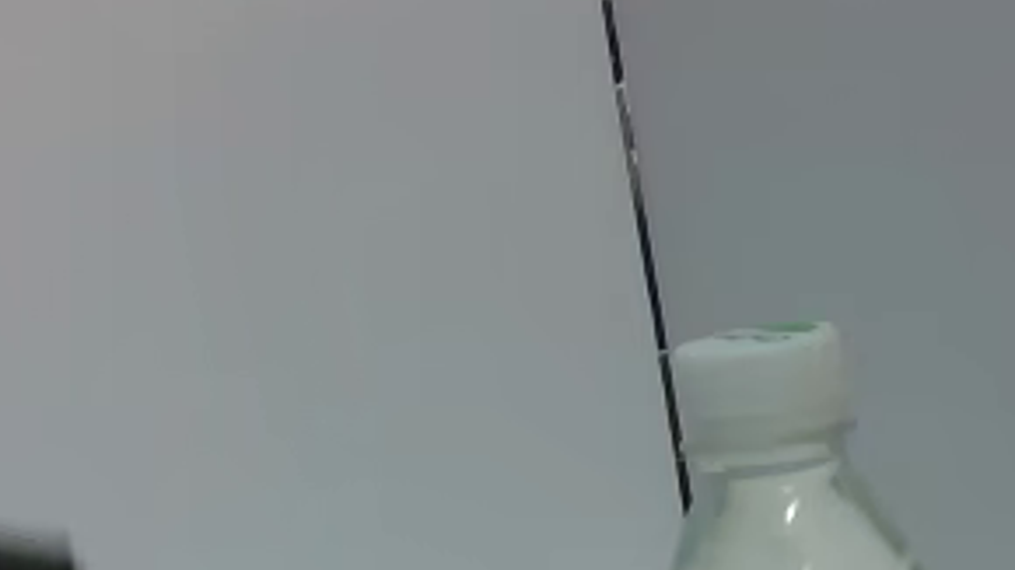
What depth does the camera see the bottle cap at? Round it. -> 37 cm
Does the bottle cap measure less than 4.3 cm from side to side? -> Yes
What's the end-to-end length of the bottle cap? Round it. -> 3 cm
